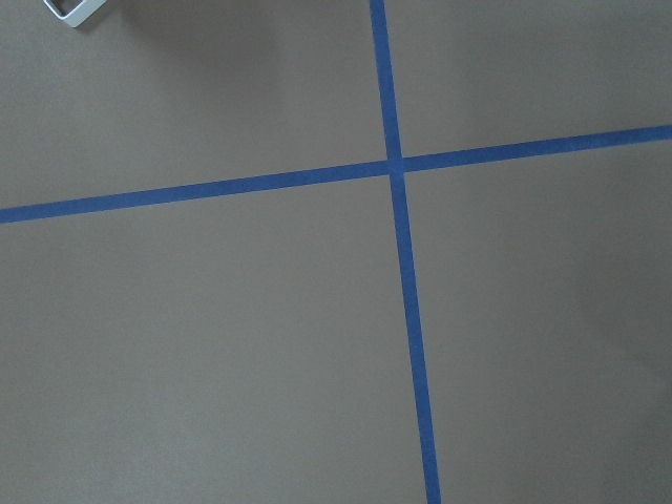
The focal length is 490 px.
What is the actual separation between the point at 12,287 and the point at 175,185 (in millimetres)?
138

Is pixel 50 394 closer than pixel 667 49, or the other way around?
pixel 667 49

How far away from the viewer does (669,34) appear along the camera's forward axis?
1.062 ft

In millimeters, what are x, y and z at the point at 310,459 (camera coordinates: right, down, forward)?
(-19, 147, 350)

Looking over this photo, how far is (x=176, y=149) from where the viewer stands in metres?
0.333

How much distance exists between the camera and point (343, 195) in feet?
1.098

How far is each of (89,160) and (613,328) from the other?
381mm

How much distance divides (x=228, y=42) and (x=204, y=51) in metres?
0.017

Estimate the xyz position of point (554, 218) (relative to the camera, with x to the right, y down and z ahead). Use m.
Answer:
(0.150, -0.025, 0.335)

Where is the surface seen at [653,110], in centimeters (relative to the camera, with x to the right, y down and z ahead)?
(21.4, -9.7, 32.8)

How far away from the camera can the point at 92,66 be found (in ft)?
1.081

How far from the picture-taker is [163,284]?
341mm

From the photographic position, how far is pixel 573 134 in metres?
0.330

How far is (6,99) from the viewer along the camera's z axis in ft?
1.088

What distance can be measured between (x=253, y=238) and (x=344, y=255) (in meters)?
0.064

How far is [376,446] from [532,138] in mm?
241

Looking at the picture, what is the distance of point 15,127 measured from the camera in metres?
0.333

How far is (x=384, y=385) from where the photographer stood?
0.346 meters

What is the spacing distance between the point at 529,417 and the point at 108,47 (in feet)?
1.270
